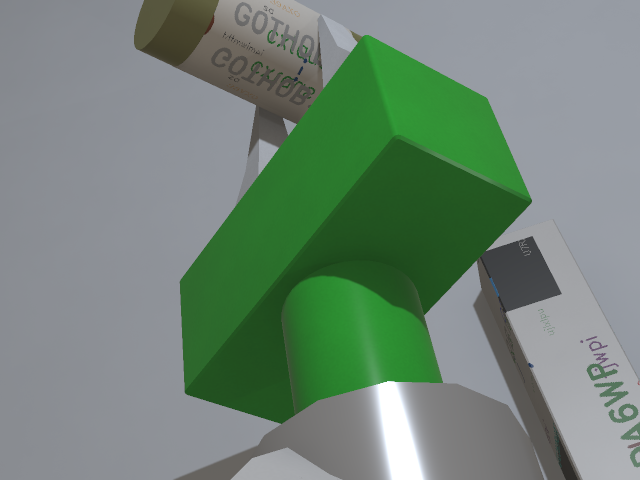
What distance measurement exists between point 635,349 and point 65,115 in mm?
439

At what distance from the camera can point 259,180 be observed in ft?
1.130

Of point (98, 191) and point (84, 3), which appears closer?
point (98, 191)

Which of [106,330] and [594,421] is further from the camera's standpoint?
[106,330]

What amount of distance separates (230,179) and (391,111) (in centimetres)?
40.1

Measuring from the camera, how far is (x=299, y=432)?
24.5cm

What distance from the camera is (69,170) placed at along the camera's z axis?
720 mm

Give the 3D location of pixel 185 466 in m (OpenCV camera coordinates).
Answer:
(-0.070, 0.118, 0.546)

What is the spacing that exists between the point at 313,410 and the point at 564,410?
25.8cm

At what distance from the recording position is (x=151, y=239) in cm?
66.0

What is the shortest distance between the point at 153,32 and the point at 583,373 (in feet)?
0.826

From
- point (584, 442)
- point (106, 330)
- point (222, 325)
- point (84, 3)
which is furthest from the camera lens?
point (84, 3)

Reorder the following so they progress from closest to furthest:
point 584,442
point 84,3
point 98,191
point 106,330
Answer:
point 584,442 → point 106,330 → point 98,191 → point 84,3

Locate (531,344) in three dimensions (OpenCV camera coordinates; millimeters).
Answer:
(101, 50, 501)

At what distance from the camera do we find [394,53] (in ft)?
1.042

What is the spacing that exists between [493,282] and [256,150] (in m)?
0.181

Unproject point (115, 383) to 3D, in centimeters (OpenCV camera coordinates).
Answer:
(-11.6, 8.1, 59.2)

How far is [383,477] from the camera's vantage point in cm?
22.7

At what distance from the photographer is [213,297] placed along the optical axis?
34.3cm

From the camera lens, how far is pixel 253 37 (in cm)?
38.5

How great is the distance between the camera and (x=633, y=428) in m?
0.462

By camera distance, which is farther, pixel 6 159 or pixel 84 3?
pixel 84 3

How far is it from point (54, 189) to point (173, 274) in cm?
13.0
